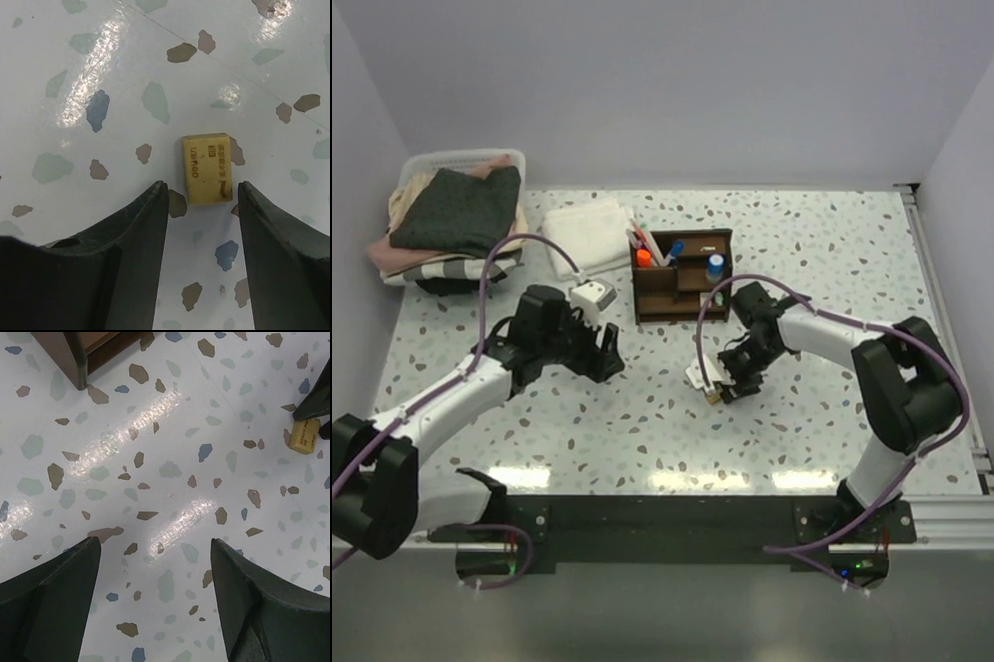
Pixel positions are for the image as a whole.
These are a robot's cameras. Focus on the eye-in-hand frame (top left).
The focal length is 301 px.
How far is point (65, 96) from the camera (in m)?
0.139
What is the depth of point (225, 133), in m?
0.149
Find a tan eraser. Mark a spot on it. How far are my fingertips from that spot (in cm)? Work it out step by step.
Where the fingertips would meet: at (201, 188), depth ~ 14.9 cm
Tan eraser: at (207, 168), depth ~ 14.0 cm
Ahead = object depth - fingertip depth = 14.0 - 14.9 = -0.9 cm
Right of the fingertips ~ 0.3 cm
Down from the fingertips ~ -1.0 cm
Straight-line distance = sqrt(ahead**2 + right**2 + down**2) = sqrt((-0.9)**2 + 0.3**2 + (-1.0)**2) = 1.4 cm
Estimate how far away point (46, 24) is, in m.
0.132
